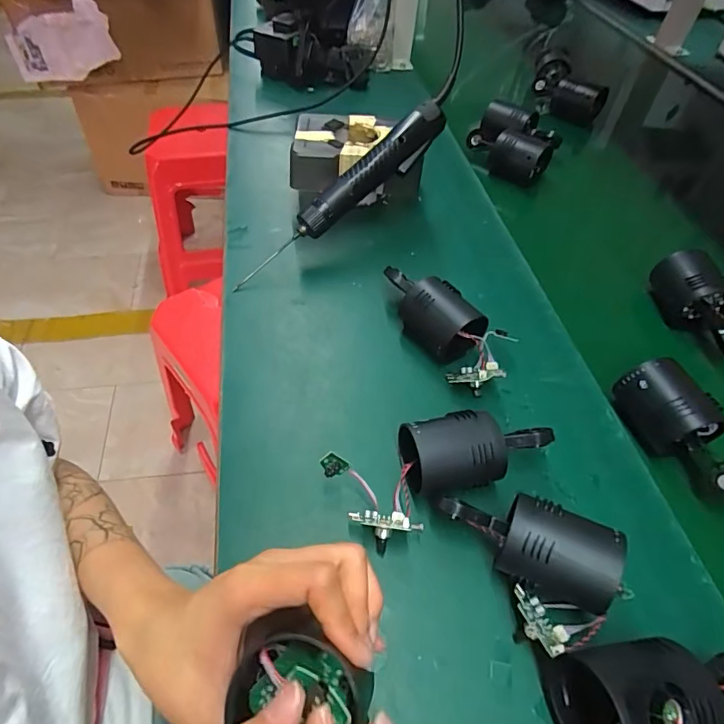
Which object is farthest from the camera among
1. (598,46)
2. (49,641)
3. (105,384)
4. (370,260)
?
(105,384)

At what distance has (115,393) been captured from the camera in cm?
131.2

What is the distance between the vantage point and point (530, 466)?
1.328 feet

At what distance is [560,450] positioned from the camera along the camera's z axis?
419 millimetres

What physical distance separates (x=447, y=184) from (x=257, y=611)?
2.004 feet

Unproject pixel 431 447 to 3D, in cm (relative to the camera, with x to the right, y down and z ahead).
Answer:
(4.8, 6.3, 35.3)

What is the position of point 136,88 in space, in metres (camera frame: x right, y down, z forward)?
(-0.812, -0.976, 1.639)

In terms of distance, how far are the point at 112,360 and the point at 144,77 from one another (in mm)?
1028

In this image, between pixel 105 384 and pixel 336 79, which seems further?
pixel 105 384

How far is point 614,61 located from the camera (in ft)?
3.886

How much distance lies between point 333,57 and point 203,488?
0.963m

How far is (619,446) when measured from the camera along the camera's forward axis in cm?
42.6

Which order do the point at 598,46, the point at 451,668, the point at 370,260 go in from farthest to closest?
the point at 598,46
the point at 370,260
the point at 451,668

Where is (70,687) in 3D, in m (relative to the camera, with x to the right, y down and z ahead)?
(-0.170, 0.189, 0.259)

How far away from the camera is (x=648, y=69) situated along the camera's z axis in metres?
1.158

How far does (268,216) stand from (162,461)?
837 millimetres

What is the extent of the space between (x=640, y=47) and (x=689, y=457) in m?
1.089

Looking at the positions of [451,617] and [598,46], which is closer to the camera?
[451,617]

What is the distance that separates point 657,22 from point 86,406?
1703 mm

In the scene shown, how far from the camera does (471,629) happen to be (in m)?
0.323

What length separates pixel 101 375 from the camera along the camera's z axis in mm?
1346

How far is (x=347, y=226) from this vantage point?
60.2 centimetres

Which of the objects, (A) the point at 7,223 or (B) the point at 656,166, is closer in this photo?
(B) the point at 656,166
